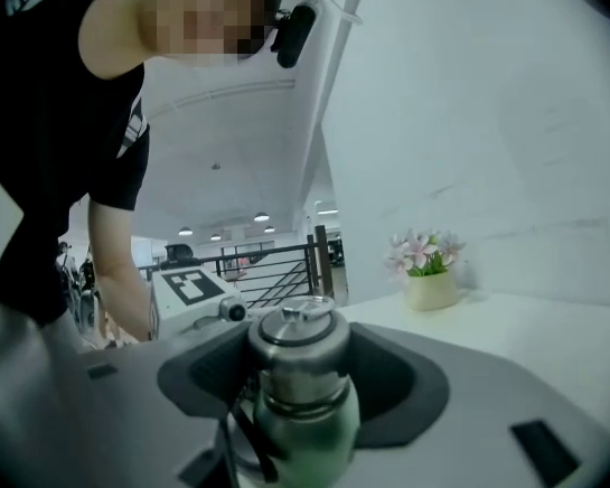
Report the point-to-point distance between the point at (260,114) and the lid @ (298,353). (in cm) About 348.0 cm
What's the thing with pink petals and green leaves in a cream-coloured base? It's a small pot of pink flowers.
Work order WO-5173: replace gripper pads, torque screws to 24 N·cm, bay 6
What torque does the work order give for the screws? The screws should be torqued to 24 N·cm.
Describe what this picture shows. A wrist or gripper camera view of dark gripper jaws around a metal-topped greenish bottle, with a potted flower by a pale wall, and a person in a black t-shirt next to a white device with a black-and-white marker.
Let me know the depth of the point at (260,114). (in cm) About 251.0 cm
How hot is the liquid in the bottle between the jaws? Can't tell from a photo.
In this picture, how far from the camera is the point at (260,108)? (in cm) About 235.3 cm
